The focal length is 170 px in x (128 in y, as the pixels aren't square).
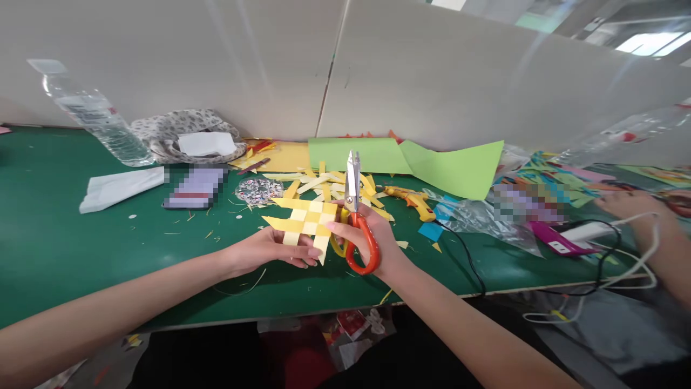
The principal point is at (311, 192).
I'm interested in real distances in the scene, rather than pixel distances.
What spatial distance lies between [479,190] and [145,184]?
2.564 ft

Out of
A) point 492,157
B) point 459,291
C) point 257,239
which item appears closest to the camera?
point 257,239

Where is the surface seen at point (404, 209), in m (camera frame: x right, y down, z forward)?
(0.213, 0.051, 0.387)

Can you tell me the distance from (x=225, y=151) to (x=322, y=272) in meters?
0.42

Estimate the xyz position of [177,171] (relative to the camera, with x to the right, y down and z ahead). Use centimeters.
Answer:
(-29.3, -6.1, 37.1)

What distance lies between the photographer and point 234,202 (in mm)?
344

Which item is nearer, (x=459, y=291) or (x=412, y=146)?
(x=459, y=291)

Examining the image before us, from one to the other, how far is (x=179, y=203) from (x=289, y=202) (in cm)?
23.6

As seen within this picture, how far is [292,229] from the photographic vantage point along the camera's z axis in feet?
0.74

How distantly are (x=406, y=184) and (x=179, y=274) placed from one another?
51.5 cm

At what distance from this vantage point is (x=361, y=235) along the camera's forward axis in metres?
0.19

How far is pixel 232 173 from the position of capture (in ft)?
1.39

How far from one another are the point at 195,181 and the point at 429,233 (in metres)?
0.51

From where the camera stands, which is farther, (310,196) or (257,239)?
(310,196)

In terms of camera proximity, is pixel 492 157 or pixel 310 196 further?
pixel 492 157

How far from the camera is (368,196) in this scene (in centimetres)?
39.8

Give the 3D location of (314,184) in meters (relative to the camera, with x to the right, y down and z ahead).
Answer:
(0.007, -0.026, 0.403)

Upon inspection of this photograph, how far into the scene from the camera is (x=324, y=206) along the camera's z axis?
227 millimetres

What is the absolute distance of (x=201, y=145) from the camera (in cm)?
41.4

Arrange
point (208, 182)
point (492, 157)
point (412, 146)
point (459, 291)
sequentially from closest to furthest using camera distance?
point (459, 291)
point (208, 182)
point (492, 157)
point (412, 146)

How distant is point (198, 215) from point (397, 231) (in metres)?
0.38

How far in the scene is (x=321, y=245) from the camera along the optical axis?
0.21m

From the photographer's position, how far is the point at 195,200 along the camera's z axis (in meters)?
0.33
